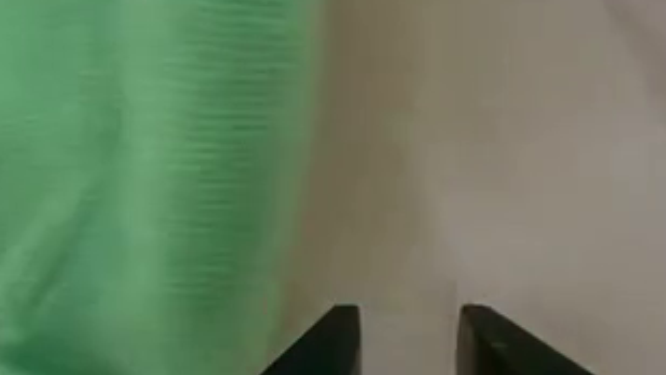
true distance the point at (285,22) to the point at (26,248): 3.5 inches
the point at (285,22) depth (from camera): 4.9 inches
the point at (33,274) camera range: 6.5 inches
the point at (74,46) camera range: 6.8 inches
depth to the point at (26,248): 6.6 inches
